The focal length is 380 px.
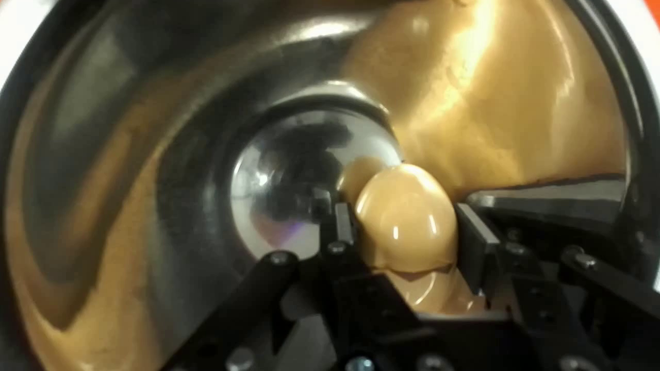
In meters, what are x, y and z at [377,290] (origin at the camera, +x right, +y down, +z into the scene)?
(0.012, 0.027, 0.098)

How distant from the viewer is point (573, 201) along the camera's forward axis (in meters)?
0.131

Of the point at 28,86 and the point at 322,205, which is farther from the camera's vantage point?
the point at 322,205

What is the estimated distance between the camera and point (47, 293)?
0.106 m

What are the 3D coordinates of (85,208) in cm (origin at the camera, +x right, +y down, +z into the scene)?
(-7.4, 0.6, 11.4)

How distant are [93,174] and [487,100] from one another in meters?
0.135

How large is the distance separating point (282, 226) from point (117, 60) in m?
0.089

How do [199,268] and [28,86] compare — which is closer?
[28,86]

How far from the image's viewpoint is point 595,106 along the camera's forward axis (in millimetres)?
118

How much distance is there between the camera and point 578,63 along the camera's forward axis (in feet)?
0.377

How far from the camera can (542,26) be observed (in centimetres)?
11.5

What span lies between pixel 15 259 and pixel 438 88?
0.143 meters

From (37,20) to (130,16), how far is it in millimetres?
21

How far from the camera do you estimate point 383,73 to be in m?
0.148

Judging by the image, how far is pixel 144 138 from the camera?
125mm

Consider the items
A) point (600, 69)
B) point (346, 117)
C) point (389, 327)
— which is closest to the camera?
point (389, 327)

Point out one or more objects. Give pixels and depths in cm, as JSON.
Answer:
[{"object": "egg", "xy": [407, 219], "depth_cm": 14.8}]

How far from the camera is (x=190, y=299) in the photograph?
147mm
